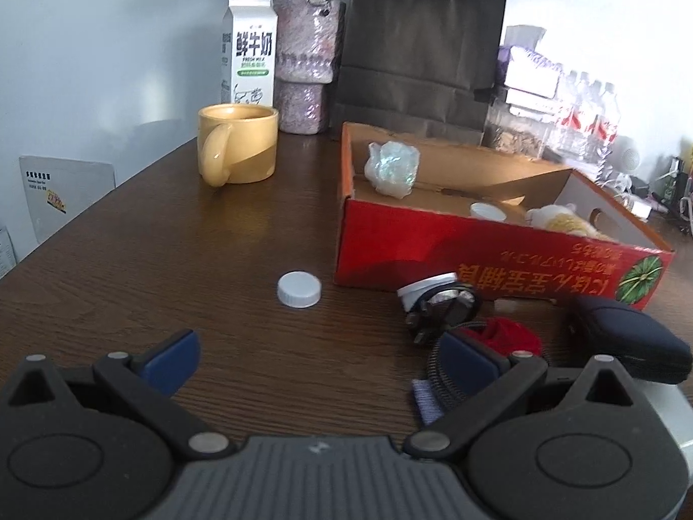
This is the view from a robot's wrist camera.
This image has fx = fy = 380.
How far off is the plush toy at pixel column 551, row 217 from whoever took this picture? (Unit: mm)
319 mm, roughly.

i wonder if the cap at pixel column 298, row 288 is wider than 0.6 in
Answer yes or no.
yes

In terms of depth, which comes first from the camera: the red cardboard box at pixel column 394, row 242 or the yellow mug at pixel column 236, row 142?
The red cardboard box is closest.

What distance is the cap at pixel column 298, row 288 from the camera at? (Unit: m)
About 0.26 m.

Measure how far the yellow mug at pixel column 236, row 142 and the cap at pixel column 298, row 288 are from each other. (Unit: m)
My estimate is 0.21 m.

